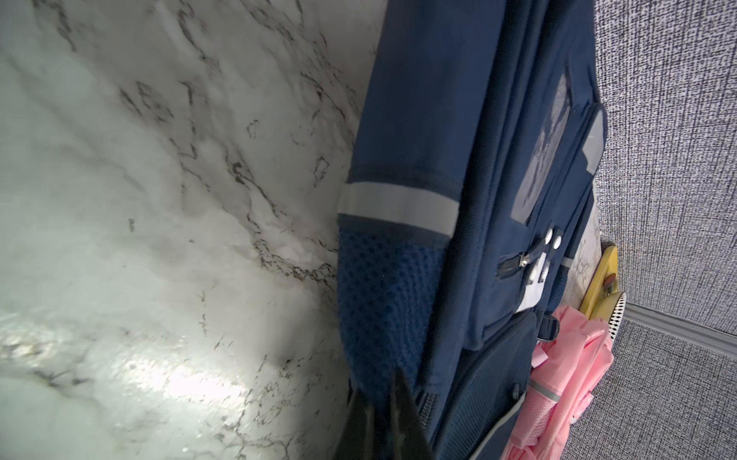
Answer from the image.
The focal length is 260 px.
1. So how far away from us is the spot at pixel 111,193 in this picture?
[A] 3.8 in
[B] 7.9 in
A
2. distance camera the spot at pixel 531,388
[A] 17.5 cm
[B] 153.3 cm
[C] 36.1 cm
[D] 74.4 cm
C
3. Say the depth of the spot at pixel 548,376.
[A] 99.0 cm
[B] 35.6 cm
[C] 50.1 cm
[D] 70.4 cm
B
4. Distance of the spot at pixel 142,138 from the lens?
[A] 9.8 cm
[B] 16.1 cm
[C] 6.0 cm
A
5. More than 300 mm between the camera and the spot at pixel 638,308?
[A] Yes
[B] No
A
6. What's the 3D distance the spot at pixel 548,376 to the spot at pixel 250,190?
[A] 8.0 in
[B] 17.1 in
B
